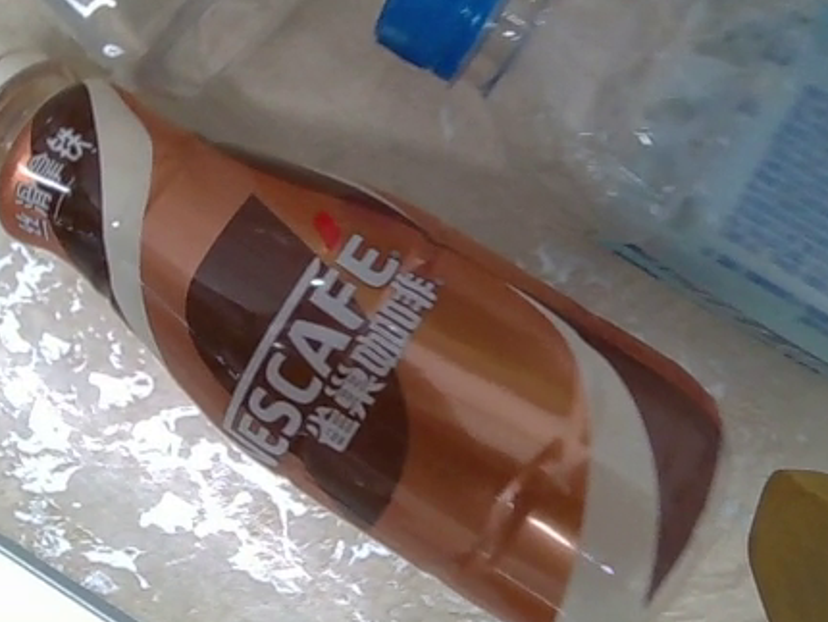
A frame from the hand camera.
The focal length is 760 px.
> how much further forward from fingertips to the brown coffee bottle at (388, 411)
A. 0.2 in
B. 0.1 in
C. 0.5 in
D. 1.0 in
D
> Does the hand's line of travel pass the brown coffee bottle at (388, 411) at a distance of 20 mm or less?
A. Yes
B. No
A
